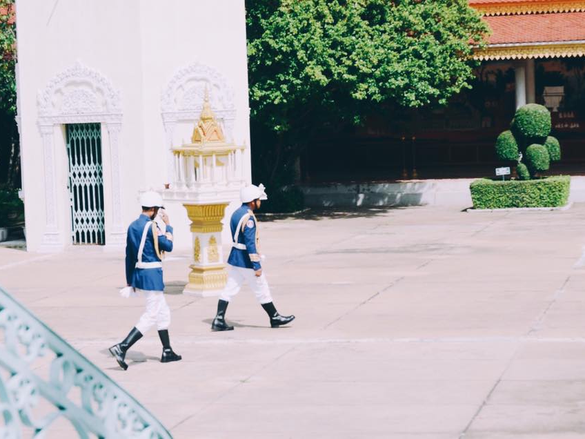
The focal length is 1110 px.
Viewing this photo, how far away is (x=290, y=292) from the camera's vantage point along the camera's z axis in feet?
50.2

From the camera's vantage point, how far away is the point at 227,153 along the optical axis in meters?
15.5

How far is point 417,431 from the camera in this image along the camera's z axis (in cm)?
812

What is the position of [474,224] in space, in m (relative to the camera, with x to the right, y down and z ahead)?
(3.85, 0.11, 23.48)

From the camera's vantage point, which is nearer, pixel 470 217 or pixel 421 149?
pixel 470 217

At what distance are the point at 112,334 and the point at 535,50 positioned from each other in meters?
18.3

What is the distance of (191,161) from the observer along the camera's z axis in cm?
1533

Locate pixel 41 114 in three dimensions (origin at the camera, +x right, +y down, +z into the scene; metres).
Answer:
(-4.87, -2.03, 21.60)

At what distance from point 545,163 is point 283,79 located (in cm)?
653

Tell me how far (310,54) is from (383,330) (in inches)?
500

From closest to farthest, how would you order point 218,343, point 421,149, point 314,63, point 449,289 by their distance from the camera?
point 218,343
point 449,289
point 314,63
point 421,149

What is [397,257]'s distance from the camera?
18591 mm

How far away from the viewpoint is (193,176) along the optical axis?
15.2 m

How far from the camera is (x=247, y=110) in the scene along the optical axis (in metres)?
21.9

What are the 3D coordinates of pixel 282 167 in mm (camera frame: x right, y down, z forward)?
(-260, -1355, 28954)

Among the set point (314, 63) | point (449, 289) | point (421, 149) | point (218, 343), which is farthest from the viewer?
point (421, 149)

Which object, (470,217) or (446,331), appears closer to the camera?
(446,331)

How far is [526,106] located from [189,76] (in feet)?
29.2

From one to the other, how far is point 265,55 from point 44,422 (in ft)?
67.4

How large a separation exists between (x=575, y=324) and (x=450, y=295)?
8.50 ft

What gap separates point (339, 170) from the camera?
32.7m

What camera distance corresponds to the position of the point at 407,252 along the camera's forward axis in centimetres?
1926

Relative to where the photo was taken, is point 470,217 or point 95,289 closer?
point 95,289
